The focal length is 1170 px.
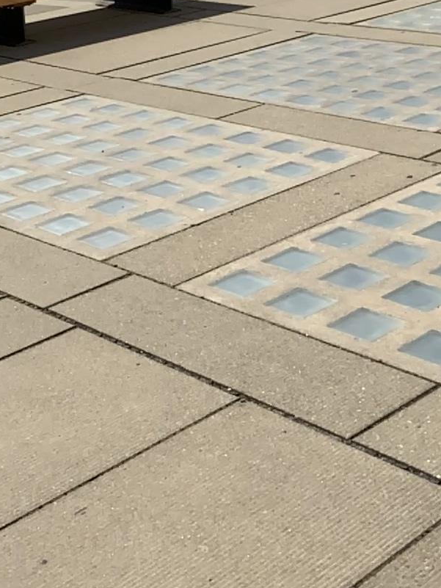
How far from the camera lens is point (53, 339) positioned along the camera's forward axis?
3696mm

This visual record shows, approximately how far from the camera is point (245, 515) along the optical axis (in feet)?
9.05

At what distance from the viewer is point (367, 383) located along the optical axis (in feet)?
10.7

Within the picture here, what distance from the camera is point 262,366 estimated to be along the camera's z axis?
3397 millimetres

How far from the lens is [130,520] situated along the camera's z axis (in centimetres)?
276

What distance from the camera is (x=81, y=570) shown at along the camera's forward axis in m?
2.61
